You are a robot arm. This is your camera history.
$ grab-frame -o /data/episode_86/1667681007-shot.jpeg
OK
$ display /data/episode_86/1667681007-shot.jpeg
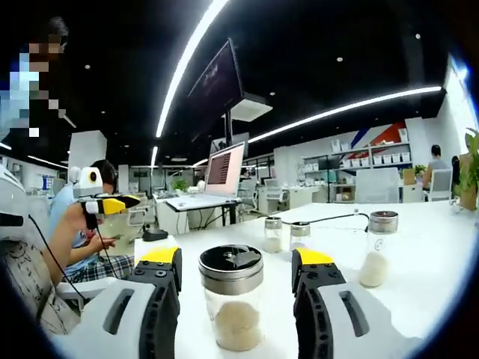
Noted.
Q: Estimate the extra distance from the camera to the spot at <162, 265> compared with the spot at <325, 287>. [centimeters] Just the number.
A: 2.1
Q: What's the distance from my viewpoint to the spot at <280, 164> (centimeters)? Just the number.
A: 545.6
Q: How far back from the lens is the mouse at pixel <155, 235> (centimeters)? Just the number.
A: 47.2
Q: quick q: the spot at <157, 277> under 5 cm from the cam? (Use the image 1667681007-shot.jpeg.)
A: no
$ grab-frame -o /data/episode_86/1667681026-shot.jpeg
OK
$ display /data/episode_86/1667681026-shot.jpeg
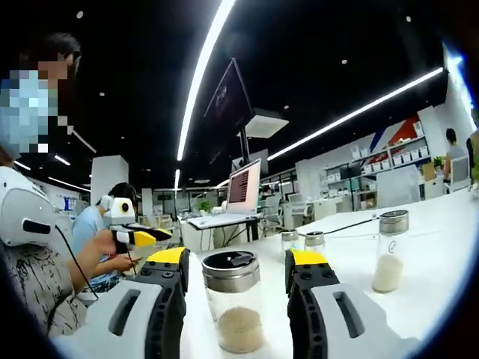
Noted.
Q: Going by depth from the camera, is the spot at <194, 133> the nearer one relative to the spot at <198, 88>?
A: no
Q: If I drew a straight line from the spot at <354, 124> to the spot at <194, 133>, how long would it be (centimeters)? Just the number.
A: 470.3
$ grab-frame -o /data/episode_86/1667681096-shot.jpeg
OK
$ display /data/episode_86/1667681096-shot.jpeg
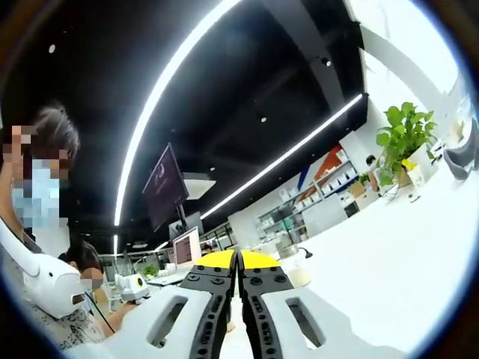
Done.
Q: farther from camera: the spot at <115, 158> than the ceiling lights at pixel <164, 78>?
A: yes
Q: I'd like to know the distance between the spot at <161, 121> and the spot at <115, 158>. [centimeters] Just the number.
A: 118.8
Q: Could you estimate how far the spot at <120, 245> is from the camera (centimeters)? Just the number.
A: 479.3
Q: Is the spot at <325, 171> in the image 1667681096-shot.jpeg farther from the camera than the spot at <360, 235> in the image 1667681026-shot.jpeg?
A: yes
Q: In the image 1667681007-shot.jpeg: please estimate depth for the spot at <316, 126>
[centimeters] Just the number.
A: 453.1
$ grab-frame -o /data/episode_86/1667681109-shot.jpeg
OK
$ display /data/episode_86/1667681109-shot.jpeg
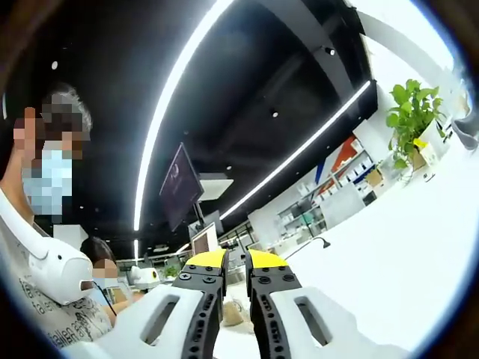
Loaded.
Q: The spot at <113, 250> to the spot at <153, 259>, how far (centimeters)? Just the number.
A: 209.0
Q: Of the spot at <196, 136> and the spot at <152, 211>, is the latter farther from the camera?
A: yes
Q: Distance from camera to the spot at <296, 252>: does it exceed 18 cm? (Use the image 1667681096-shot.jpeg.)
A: yes
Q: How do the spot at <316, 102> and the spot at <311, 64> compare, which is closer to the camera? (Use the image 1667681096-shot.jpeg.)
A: spot at <311, 64>
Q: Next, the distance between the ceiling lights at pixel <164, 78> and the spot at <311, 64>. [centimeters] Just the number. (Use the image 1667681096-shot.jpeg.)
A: 242.3
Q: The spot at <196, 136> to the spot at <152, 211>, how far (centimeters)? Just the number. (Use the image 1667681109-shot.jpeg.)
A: 279.9
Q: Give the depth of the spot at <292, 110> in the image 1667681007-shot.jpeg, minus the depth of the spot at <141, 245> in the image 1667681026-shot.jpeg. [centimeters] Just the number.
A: 342.7
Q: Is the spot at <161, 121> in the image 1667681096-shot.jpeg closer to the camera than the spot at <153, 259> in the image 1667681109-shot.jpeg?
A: yes
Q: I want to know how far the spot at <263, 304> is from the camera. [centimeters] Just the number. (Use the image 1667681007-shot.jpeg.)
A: 17.6
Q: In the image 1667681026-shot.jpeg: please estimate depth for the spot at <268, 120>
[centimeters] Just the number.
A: 312.6
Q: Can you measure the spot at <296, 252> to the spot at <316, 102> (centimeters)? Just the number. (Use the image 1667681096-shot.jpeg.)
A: 358.3
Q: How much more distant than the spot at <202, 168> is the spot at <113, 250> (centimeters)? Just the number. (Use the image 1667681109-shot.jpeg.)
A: 106.8
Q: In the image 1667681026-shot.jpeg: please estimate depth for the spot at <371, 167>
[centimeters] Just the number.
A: 356.9
